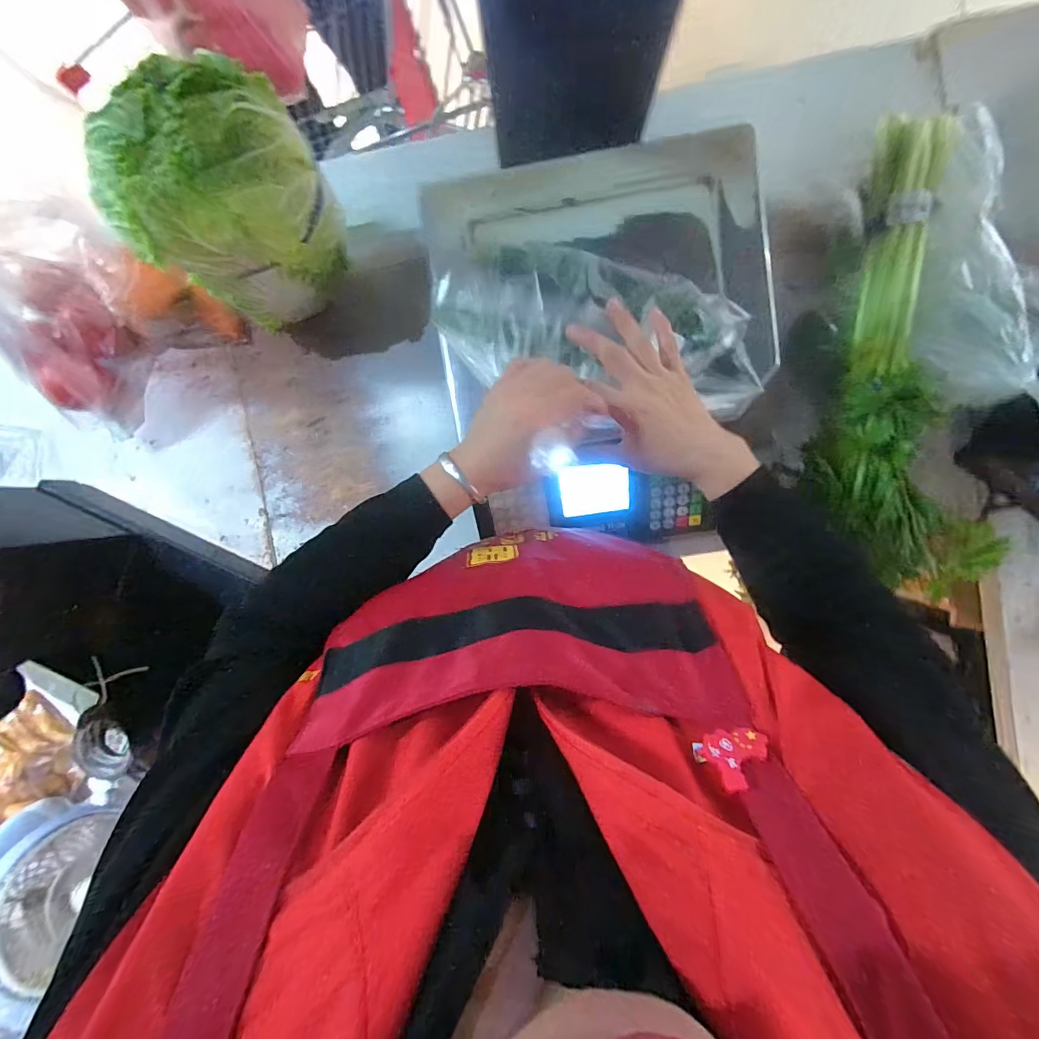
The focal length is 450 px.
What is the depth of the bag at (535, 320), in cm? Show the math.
Edges: (432, 303), (746, 347)
True size ~ 30.1 cm
Apparent size = sqrt((746 - 432)**2 + (347 - 303)**2) = 317 px
Depth = focal length * true size / apparent size = 450 * 30.1 / 317 = 42.7 cm
